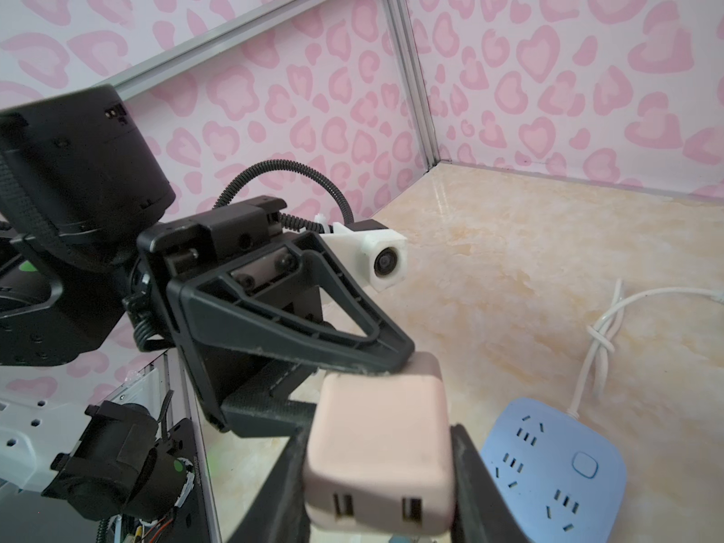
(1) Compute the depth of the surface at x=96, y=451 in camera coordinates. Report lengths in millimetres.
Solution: I'd estimate 312 millimetres.
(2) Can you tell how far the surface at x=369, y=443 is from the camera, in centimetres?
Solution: Depth: 7.9 centimetres.
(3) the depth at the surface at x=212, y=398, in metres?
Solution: It's about 0.137 metres away.
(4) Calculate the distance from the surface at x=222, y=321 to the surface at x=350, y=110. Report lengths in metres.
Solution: I get 0.679 metres.
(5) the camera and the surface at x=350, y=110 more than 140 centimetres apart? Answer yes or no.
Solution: No
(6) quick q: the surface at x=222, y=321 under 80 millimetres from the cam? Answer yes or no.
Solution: No
